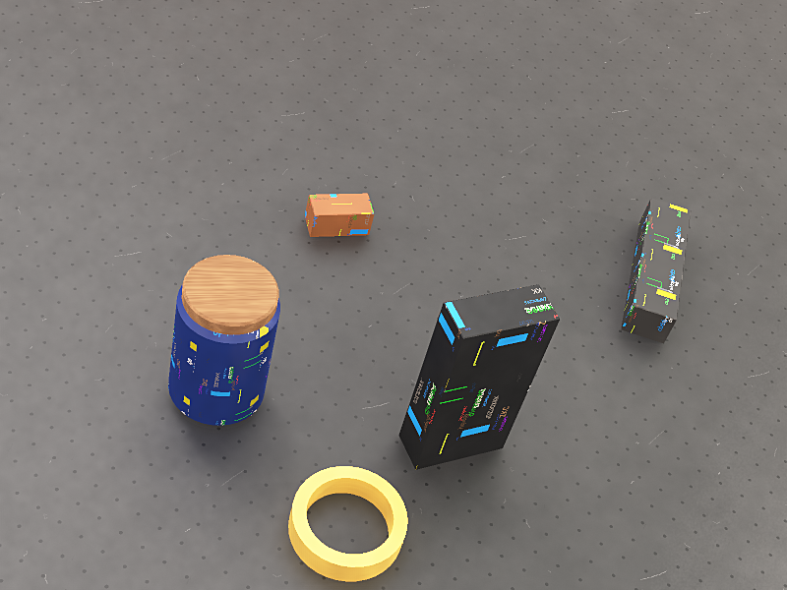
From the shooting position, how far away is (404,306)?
1.28 m

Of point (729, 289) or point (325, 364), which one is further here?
point (729, 289)

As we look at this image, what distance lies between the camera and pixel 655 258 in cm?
134.9

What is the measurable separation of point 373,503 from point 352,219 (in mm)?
334

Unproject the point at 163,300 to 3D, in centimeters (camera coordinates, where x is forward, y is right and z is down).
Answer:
(122.9, -22.4, 0.5)

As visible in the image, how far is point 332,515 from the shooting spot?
1102 mm

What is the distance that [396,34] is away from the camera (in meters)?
1.60

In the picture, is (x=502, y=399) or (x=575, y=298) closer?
(x=502, y=399)

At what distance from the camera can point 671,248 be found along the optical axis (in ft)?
4.48

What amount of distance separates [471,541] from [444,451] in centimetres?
8.5

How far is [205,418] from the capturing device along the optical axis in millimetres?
1128

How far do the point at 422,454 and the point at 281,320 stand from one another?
21.0cm

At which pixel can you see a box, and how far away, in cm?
(338,214), 130.9 cm

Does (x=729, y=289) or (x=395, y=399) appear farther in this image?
(x=729, y=289)

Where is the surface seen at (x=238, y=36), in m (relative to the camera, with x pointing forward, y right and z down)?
(1.531, -0.189, -0.314)

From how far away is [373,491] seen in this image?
3.630 feet

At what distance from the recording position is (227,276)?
1.07 m

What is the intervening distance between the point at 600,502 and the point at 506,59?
2.175ft
